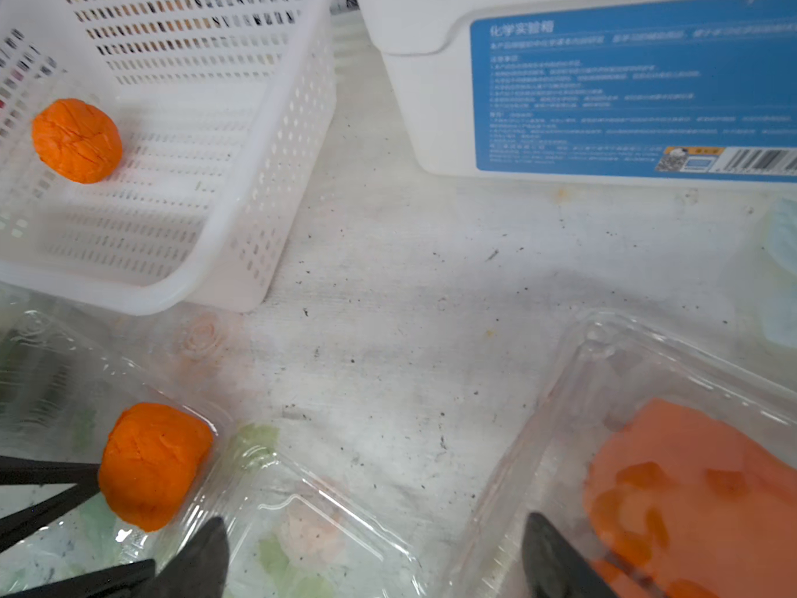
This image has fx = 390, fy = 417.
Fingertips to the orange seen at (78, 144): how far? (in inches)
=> 16.4in
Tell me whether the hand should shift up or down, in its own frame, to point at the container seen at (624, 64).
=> Up
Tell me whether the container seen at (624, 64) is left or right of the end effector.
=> Right
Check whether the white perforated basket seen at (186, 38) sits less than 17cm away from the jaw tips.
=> No
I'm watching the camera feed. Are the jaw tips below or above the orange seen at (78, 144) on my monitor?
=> Below
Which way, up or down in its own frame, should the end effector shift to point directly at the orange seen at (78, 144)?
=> Up
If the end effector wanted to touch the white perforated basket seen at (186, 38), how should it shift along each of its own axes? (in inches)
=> 6.9in to the left; 5.3in up; 14.3in forward
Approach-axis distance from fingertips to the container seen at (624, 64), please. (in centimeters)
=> 14.7cm
